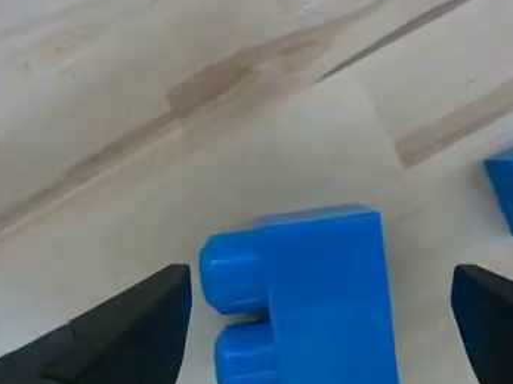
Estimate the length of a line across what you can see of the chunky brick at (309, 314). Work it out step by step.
Physical size ≈ 5.6 cm
Edge pixels: (227, 327), (391, 303)
Size in pixels = √((391 − 227)² + (327 − 303)²) = 166 px
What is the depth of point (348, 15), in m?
0.172
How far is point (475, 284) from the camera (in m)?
0.095
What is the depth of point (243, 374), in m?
0.153
